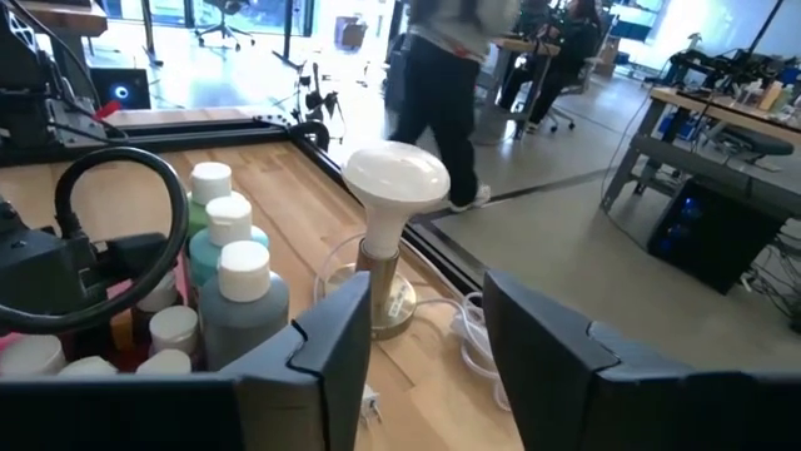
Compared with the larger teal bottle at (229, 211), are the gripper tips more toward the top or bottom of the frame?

bottom

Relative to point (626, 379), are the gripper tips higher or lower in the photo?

higher

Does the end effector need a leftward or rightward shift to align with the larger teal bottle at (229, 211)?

left

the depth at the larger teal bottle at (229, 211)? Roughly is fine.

around 250 mm

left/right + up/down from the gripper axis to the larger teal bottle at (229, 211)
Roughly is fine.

left 114 mm / down 26 mm

